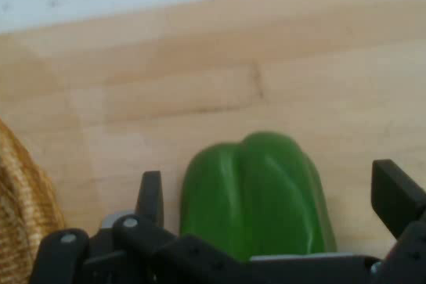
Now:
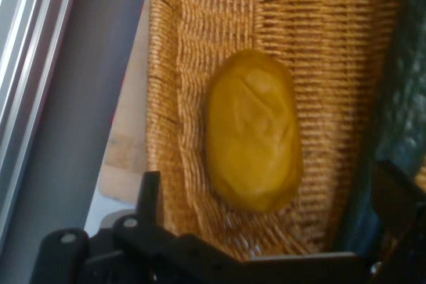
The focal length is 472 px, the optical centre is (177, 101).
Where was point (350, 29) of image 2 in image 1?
out of view
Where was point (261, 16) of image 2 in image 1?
out of view
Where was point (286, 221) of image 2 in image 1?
out of view
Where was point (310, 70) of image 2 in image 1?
out of view
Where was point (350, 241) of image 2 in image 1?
out of view
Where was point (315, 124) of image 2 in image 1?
out of view
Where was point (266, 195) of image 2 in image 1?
out of view
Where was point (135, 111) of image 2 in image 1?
out of view
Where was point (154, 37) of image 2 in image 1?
out of view
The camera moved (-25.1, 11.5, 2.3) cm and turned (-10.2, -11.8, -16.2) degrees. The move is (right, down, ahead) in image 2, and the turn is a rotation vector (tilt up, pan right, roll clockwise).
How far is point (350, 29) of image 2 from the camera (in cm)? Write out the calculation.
Same point in image 1: out of view, so can't triangulate
Depth by eye ≈ 29.4 cm
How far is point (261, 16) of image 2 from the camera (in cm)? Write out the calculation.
Same point in image 1: out of view, so can't triangulate
Depth by eye ≈ 31.2 cm
